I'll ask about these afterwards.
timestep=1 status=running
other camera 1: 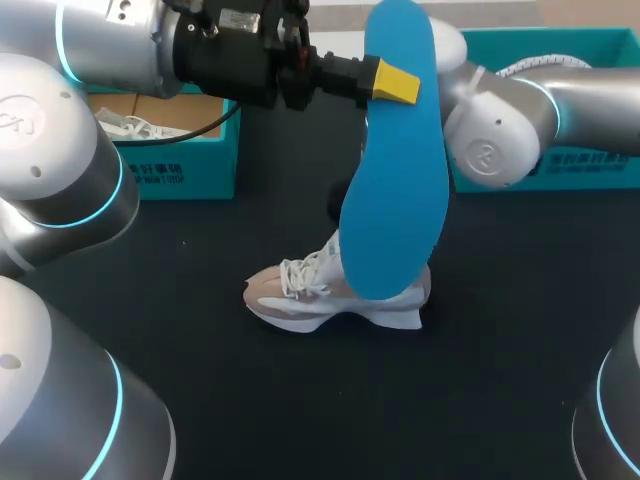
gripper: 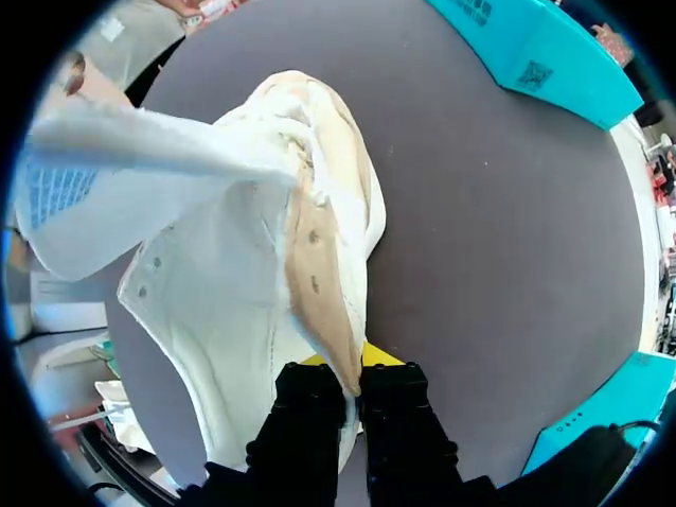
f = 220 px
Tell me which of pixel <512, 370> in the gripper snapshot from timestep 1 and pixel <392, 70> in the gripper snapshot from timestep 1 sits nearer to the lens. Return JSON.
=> {"estimate": "pixel <512, 370> in the gripper snapshot from timestep 1"}
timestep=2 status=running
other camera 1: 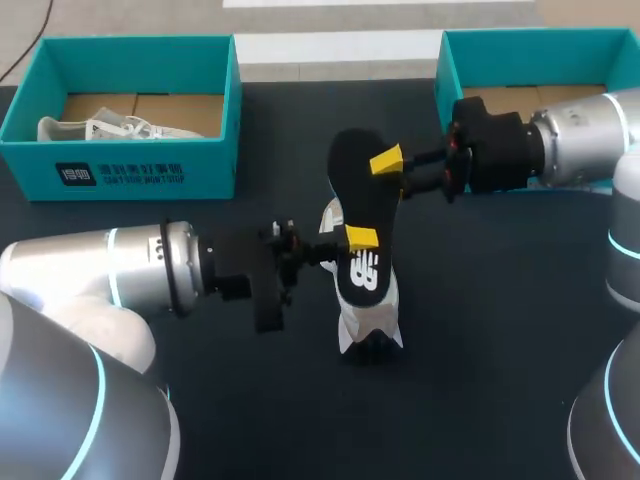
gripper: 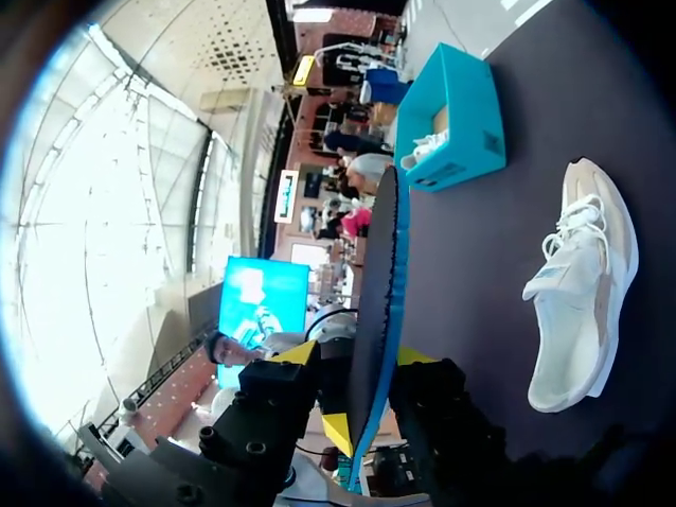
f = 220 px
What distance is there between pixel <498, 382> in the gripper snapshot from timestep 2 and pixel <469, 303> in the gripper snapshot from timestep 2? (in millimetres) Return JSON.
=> {"estimate_mm": 191}
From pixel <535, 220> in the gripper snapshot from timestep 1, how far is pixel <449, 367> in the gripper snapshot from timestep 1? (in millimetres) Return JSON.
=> {"estimate_mm": 150}
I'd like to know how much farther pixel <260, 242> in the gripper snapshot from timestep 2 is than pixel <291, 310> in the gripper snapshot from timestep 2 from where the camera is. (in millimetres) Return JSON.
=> {"estimate_mm": 5090}
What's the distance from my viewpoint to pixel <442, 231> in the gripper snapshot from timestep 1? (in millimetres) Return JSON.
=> {"estimate_mm": 153}
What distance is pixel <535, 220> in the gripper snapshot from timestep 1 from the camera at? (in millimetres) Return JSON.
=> {"estimate_mm": 139}
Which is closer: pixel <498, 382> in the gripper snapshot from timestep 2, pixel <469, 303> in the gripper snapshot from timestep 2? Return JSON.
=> {"estimate": "pixel <498, 382> in the gripper snapshot from timestep 2"}
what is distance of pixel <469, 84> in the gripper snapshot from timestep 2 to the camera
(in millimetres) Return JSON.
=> {"estimate_mm": 299}
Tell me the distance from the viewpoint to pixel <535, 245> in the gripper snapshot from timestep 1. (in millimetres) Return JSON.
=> {"estimate_mm": 138}
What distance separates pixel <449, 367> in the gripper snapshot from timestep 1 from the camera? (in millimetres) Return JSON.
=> {"estimate_mm": 142}
